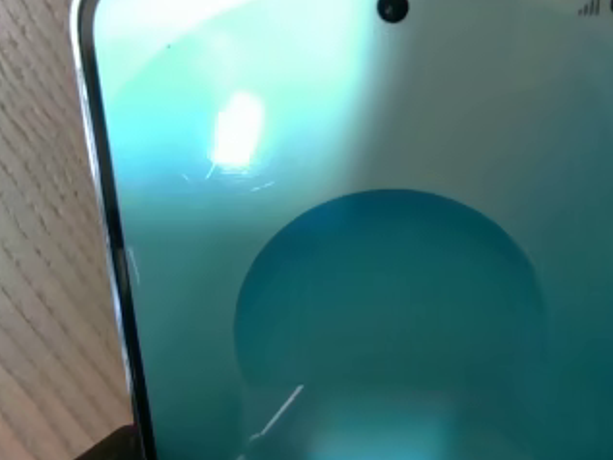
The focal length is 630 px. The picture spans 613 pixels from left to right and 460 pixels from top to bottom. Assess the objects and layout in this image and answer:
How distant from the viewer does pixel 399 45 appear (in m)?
0.070

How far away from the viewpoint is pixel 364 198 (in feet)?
0.250

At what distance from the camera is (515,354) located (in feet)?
0.263

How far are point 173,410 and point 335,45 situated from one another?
53 millimetres

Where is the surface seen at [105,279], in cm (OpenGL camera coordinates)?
(-5.9, -1.5, -19.4)

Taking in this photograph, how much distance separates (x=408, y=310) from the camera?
8.0 cm

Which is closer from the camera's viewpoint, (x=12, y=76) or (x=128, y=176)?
(x=128, y=176)

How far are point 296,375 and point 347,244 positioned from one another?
0.020m

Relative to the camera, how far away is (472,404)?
0.083m

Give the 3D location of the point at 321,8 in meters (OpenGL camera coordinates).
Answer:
(0.002, 0.024, -0.070)

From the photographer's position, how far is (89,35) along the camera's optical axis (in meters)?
0.074

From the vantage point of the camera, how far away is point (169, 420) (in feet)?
0.288

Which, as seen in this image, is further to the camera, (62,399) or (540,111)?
(62,399)

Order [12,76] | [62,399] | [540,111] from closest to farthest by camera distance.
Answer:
1. [540,111]
2. [12,76]
3. [62,399]

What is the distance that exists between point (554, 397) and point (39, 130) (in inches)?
5.74

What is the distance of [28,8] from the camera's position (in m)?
0.161

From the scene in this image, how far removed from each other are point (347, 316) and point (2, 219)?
134 millimetres

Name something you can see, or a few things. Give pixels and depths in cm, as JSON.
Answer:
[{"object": "phone", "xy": [393, 227], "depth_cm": 7.7}]
